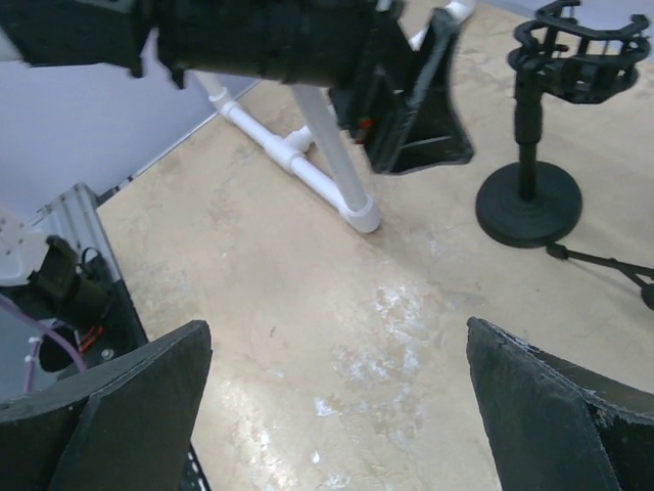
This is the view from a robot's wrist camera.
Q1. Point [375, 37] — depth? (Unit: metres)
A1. 0.254 metres.

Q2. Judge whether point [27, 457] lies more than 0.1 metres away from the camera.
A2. No.

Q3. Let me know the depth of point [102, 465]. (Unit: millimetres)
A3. 81 millimetres.

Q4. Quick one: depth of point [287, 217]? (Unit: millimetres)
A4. 608 millimetres.

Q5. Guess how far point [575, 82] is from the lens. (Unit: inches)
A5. 13.2 inches.

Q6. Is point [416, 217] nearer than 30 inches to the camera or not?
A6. Yes.

